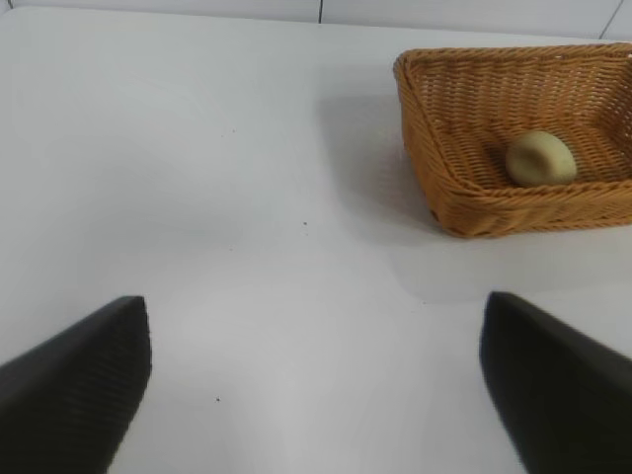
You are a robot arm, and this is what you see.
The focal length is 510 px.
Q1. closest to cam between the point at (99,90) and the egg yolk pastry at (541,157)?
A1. the egg yolk pastry at (541,157)

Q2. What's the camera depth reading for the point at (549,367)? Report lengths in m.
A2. 0.094 m

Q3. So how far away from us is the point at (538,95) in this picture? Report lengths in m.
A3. 0.527 m

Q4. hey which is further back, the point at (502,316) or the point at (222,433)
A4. the point at (222,433)

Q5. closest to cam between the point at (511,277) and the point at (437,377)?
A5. the point at (437,377)

